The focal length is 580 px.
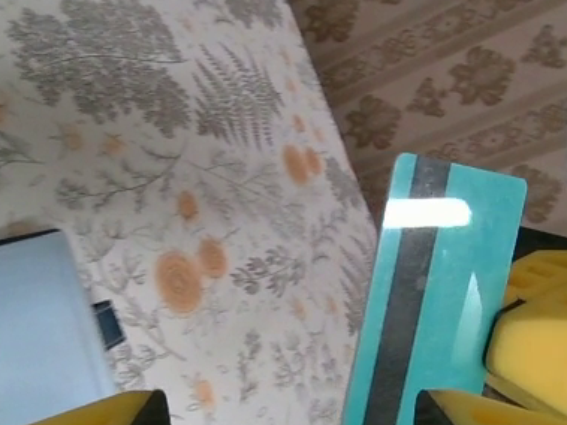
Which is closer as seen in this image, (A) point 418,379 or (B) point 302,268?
(A) point 418,379

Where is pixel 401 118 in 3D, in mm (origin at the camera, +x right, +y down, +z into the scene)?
(141, -112, 692)

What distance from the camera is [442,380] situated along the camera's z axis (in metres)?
0.149

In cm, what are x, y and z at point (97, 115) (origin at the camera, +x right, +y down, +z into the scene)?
(-10.9, -5.7, 34.1)

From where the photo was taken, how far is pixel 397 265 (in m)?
0.130

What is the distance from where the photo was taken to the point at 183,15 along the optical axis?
1.502 feet

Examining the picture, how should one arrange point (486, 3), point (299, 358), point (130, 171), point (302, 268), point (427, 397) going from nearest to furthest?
point (427, 397) < point (130, 171) < point (299, 358) < point (302, 268) < point (486, 3)

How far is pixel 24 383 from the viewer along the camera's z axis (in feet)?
0.786

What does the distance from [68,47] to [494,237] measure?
0.280 metres

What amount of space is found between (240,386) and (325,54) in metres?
0.472

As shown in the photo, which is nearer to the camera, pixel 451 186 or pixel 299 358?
pixel 451 186

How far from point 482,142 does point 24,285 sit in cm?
53.6

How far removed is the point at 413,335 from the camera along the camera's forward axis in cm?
13.9

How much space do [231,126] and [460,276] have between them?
342 millimetres

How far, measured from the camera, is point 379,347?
0.132 metres

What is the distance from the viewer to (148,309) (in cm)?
32.7

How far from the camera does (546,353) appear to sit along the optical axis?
0.154 m

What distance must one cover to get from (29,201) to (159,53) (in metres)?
0.174

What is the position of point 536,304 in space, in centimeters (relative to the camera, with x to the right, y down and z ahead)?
(7.1, 2.6, 16.3)

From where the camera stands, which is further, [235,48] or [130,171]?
[235,48]

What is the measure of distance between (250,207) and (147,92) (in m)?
0.120

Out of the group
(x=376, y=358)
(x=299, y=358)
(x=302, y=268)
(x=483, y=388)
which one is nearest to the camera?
(x=376, y=358)

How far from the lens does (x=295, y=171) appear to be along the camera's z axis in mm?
537
